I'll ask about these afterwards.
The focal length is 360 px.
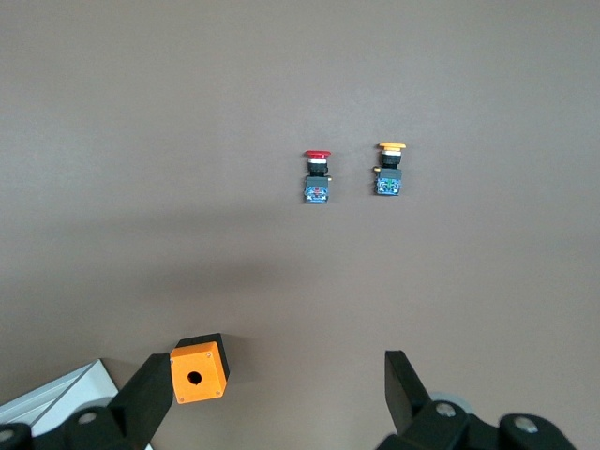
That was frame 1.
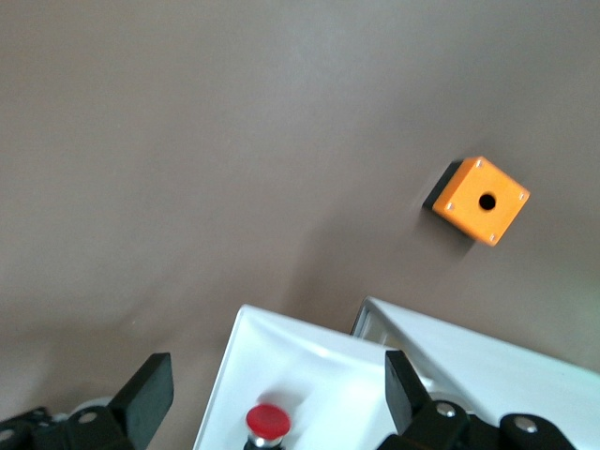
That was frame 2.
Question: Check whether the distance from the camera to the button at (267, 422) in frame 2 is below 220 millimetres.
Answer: No

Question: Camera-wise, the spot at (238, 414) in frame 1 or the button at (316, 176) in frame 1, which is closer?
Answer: The button at (316, 176) in frame 1

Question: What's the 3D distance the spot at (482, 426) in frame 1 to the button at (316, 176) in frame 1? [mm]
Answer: 454 millimetres

